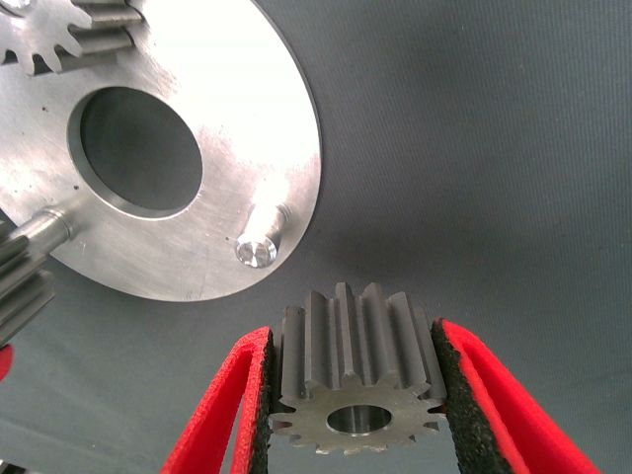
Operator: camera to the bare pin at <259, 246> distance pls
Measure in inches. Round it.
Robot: 5
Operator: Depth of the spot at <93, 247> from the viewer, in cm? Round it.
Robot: 15
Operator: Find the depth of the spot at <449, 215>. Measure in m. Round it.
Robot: 0.14
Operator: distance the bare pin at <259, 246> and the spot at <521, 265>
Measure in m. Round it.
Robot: 0.10
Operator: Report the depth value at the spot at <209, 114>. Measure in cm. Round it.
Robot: 12
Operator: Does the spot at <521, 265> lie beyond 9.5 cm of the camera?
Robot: yes
